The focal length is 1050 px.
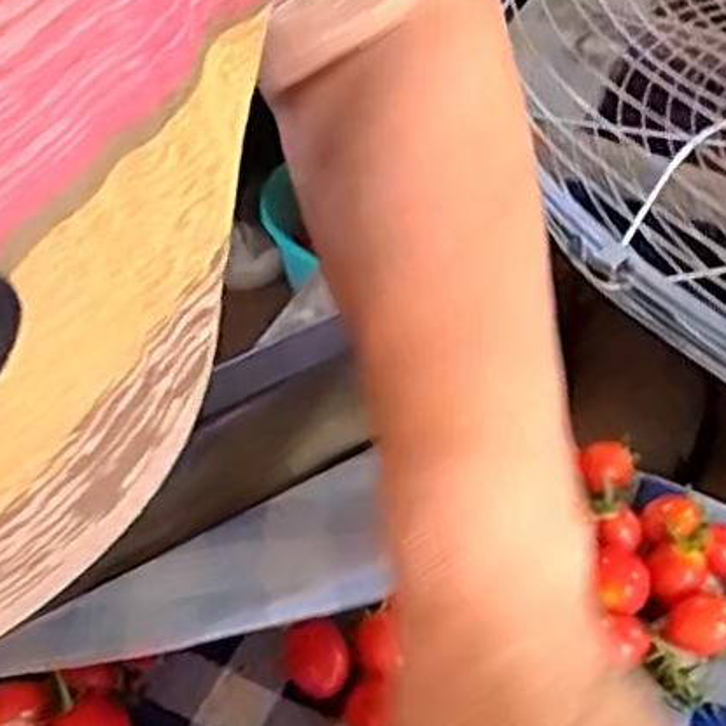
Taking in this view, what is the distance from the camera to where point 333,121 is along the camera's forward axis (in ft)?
1.075

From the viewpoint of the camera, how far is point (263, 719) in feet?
1.317

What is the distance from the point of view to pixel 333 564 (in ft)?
1.236

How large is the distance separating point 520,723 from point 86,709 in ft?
0.611

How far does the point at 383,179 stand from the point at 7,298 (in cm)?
14.1

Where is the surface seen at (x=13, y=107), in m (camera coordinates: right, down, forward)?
(-0.062, -0.046, 0.188)

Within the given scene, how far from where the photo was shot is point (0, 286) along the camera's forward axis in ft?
0.646

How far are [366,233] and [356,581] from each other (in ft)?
0.416

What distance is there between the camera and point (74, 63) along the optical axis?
0.192 meters

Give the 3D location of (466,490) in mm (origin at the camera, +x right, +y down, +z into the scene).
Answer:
(28, 35, 287)

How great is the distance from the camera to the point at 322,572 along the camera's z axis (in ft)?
1.228

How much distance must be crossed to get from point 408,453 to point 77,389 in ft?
0.363

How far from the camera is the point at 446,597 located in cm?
27.9

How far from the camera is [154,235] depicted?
22.2 cm

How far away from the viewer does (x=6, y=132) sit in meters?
0.189

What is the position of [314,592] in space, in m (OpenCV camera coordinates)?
(-0.017, 0.081, 0.370)

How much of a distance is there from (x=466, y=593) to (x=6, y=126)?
0.536 ft
